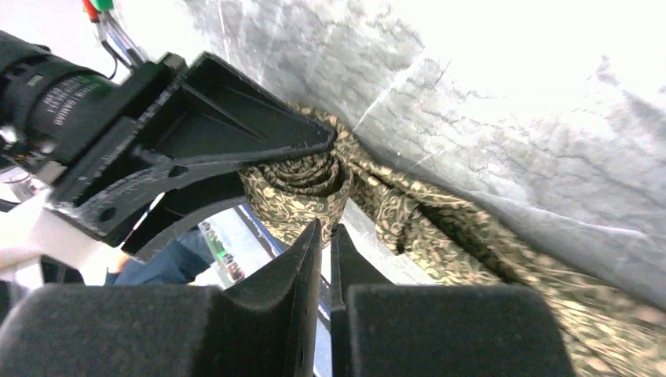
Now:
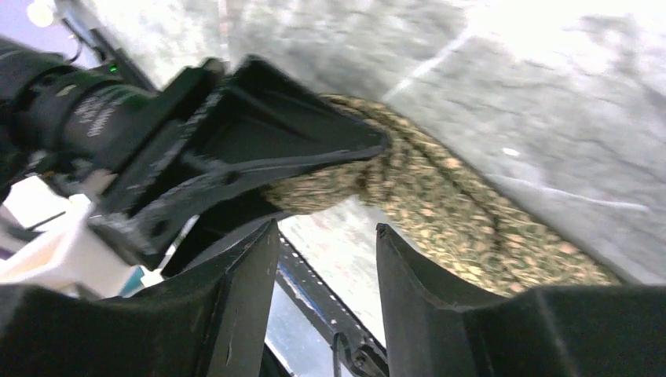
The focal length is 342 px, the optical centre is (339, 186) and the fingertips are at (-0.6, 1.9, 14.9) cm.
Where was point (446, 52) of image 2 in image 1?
[418, 61]
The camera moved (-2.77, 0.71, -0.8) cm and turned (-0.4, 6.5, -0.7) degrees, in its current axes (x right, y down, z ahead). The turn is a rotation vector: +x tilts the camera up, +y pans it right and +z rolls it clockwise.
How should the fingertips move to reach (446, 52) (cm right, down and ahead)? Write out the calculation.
In image 1: (418, 61)
Lens distortion: small
Corrected for the turn = (418, 61) rotated by (0.4, -6.5, 0.7) degrees = (380, 61)
Shift in x = 380 − 446 = -66 px
Pixels from centre = 380 − 339 = 41 px
Depth = (focal length × move right − pixels from centre × move ahead) / shift = (342 × (-2.77) − 41 × (-0.8)) / (-66) = (-947.34 − (-32.8)) / (-66) = -914.54 / (-66) = 13.9 cm
Right of the camera = (x − centre x) × depth / focal length = (446 − 339) × 13.9 / 342 = 4.3 cm
Down from the camera = (y − centre y) × depth / focal length = (52 − 186) × 13.9 / 342 = -5.4 cm
From the fingertips = (right, down, depth) − fingertips = (4.3, -5.4, 13.9) − (-0.6, 1.9, 14.9) = (4.9, -7.3, -1.0) cm
Is that point where the fingertips would close? no
